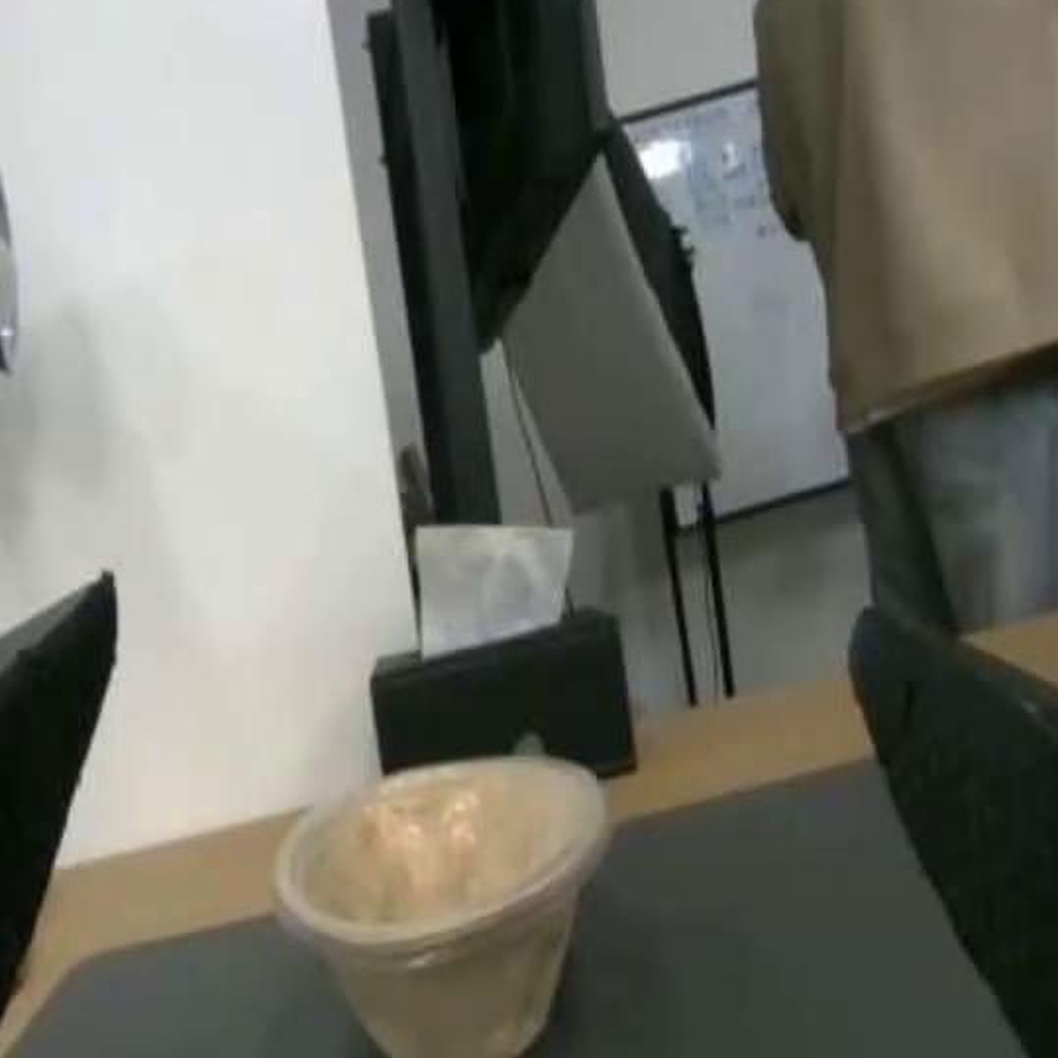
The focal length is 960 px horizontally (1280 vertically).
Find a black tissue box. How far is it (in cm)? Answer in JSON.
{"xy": [542, 689], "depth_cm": 73.4}
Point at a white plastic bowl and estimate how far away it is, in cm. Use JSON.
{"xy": [444, 945], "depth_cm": 33.9}
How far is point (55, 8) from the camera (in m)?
0.908
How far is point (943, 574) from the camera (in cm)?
134.2
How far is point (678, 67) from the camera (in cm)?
303.5
